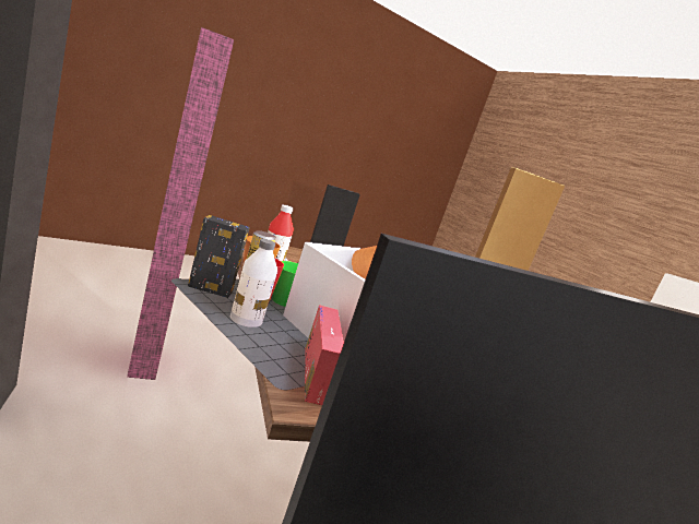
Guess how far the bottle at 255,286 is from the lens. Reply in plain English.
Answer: Along the camera's viewing axis, the bottle at 255,286 is 0.85 m out.
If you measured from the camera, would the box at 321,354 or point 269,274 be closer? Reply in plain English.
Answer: Between the box at 321,354 and point 269,274, the one that comes first in depth is the box at 321,354.
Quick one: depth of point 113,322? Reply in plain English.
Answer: The camera is separated from point 113,322 by 2.48 m.
